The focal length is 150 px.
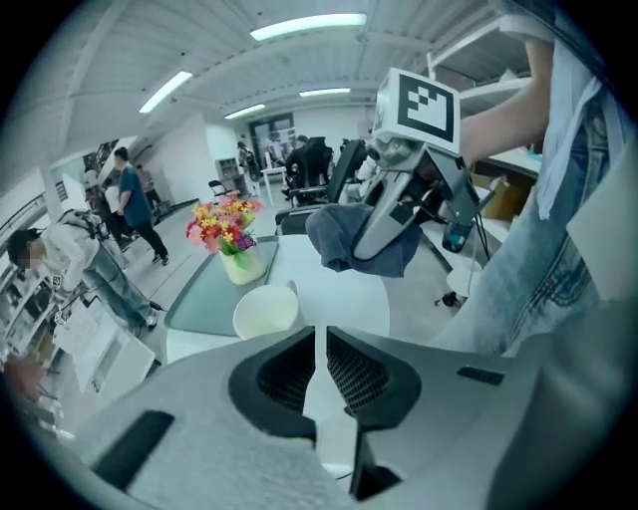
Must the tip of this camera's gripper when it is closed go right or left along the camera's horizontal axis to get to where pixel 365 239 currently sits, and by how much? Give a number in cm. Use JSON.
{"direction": "right", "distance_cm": 3.8}

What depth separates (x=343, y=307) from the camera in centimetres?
25.9

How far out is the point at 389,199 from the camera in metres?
0.12

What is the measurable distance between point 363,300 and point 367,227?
0.17 metres

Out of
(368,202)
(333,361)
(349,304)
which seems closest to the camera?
(333,361)

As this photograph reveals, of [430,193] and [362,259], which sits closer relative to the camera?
[430,193]

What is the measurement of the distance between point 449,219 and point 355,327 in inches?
7.88

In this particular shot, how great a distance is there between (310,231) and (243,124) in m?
6.26

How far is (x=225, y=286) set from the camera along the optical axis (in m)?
0.32

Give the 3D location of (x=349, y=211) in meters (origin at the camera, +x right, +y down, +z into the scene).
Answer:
(0.032, -0.044, 0.153)

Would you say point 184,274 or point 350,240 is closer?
point 350,240

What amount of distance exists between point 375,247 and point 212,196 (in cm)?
511.0

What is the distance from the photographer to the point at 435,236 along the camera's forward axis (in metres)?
1.30

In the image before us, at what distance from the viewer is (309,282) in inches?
12.51

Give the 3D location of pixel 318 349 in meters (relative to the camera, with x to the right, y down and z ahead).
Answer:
(-0.001, 0.142, 0.202)

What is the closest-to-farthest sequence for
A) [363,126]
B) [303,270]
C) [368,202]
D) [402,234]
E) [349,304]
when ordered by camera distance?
[402,234]
[368,202]
[349,304]
[303,270]
[363,126]

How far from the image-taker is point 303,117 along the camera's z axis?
3561 mm

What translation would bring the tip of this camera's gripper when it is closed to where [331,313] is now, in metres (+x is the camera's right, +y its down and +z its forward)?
(0.014, 0.051, 0.142)

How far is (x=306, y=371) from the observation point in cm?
8.8

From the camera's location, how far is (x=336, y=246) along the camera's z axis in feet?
0.49

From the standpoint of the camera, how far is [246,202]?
0.28 meters

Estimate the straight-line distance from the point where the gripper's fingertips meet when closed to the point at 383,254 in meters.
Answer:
0.09

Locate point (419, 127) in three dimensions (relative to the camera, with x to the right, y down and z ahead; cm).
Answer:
(7.5, -9.4, 8.0)

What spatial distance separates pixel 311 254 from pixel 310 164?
6.091 ft

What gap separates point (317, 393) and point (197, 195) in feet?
17.68

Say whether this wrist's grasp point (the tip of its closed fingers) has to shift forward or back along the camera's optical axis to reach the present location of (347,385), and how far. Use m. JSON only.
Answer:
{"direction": "back", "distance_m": 0.031}

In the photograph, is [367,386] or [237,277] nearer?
[367,386]
